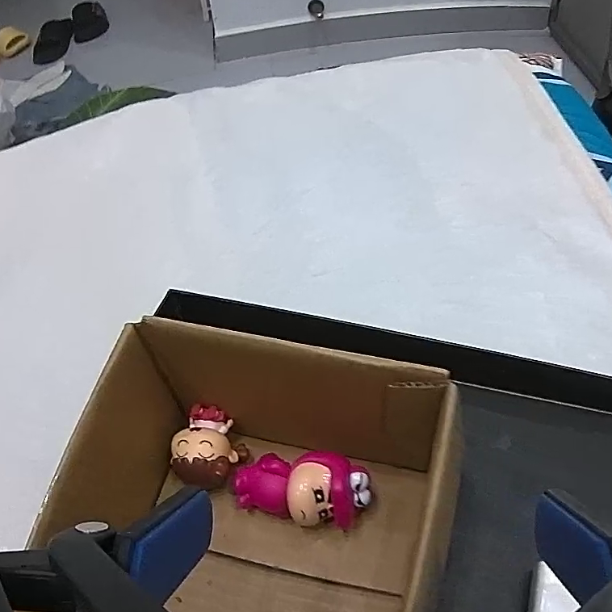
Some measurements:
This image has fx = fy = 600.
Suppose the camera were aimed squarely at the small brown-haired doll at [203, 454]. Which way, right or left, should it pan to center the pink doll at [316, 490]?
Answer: right
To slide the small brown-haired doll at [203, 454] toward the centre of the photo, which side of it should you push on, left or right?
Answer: left
